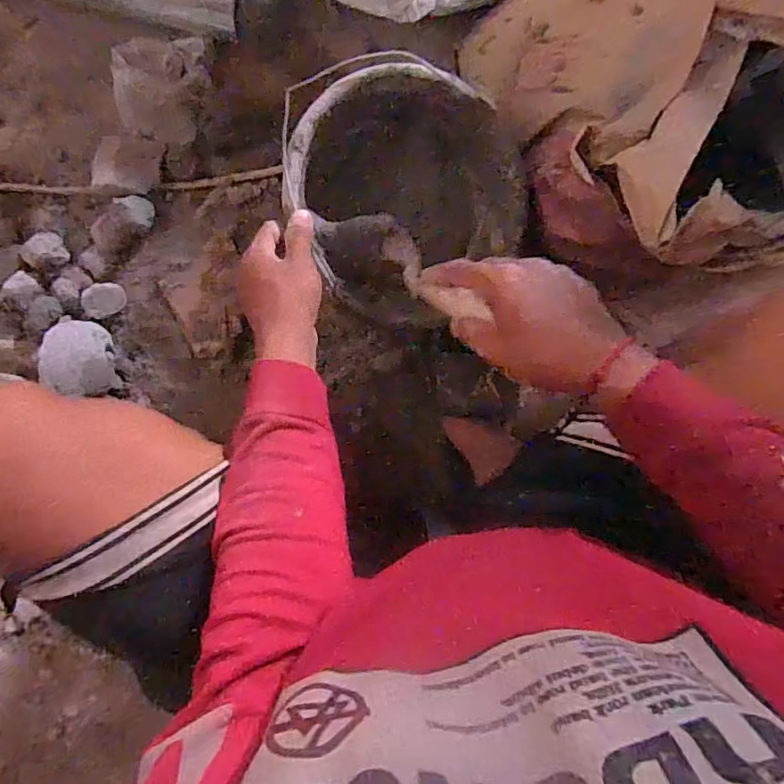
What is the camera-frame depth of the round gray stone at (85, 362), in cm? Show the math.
Opposite edges: (36, 358), (116, 358)
Real size across the view ≈ 9.7 cm
Size in pixels = 116 - 36 = 80 px
Focal length ≈ 550 px
Depth = focal length · real size / size in pixels = 550 · 9.7 / 80 = 66.7 cm
